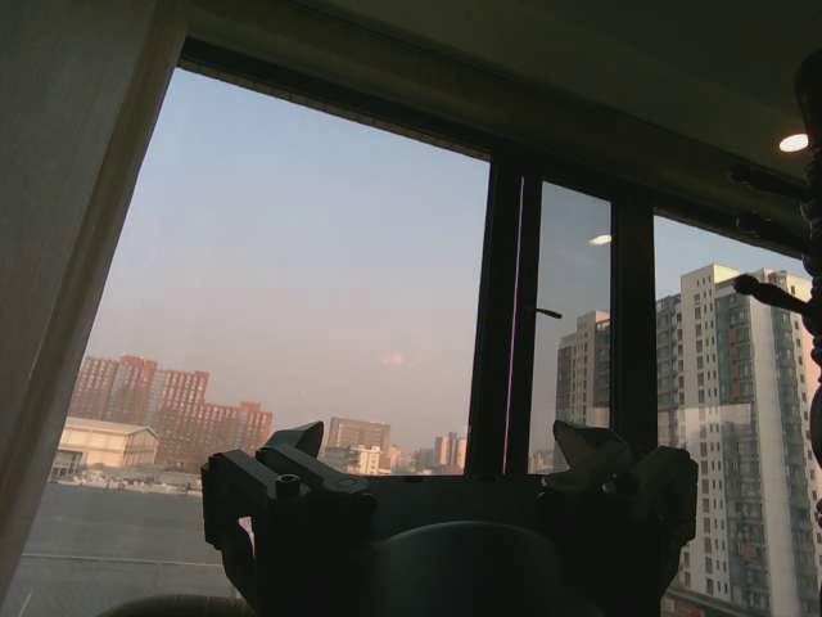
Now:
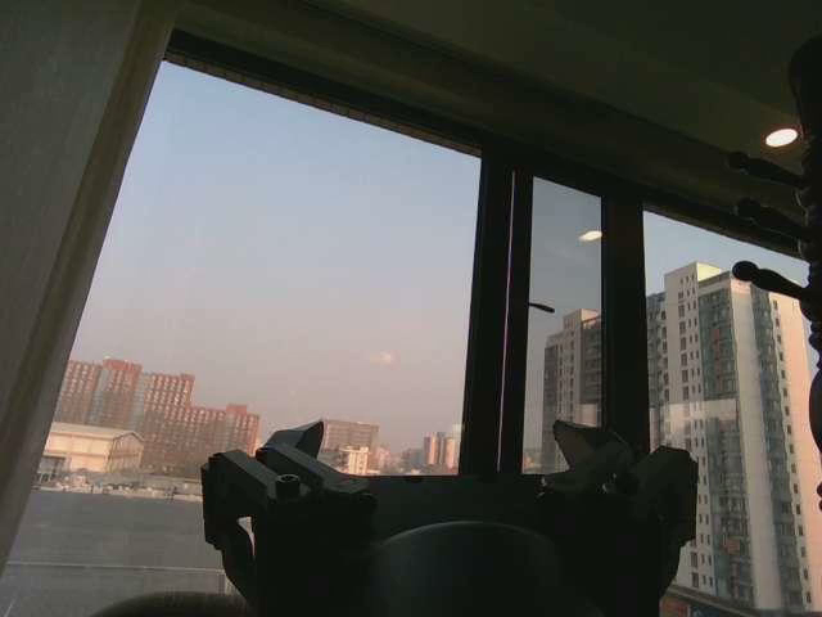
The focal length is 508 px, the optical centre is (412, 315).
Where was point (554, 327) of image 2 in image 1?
[567, 328]
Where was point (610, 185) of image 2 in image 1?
[620, 189]
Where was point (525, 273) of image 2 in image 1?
[535, 275]
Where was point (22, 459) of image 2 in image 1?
[39, 454]
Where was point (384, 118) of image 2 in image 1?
[394, 123]
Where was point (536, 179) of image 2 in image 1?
[545, 183]
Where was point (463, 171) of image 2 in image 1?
[471, 175]
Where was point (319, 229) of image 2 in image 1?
[328, 232]
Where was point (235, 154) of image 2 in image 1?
[247, 160]
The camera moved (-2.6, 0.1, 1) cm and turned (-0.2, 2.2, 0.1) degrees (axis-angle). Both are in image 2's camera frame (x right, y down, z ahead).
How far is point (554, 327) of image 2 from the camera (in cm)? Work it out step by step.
In image 1: (567, 328)
Lens distortion: small
Corrected for the turn = (567, 328) rotated by (0.2, -2.2, -0.1) degrees = (546, 326)
Disparity in x = 546 − 554 = -8 px, too small to triangulate
Depth by eye ≈ 123.8 cm
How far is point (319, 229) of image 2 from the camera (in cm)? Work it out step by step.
In image 1: (328, 232)
Lens distortion: small
Corrected for the turn = (328, 232) rotated by (0.2, -2.2, -0.1) degrees = (308, 230)
Disparity in x = 308 − 319 = -11 px
Pixels from centre = 308 − 412 = -104 px
Depth = (focal length × move right − pixels from centre × move ahead) / disparity = (508 × (-2.6) − (-104) × 1) / (-11) = (-1320.8 − (-104)) / (-11) = -1216.8 / (-11) = 110.6 cm
